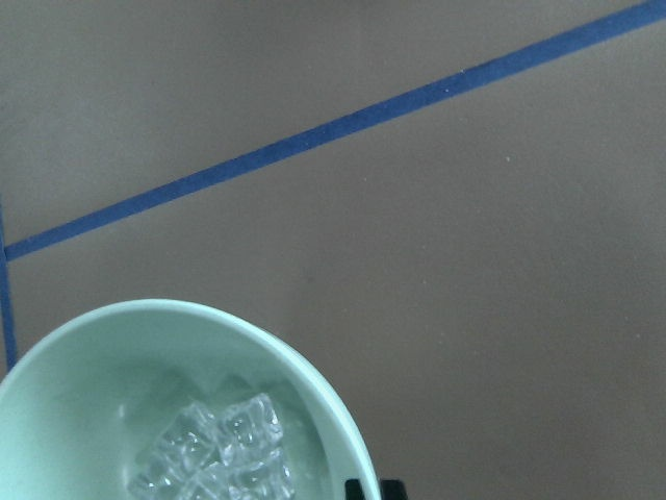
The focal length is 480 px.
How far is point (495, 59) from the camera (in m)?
0.21
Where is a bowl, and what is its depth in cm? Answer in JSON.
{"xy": [100, 385], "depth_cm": 19.4}
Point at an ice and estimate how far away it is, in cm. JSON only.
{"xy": [248, 426], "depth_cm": 19.8}
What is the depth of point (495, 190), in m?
0.21
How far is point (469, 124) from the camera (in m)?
0.21
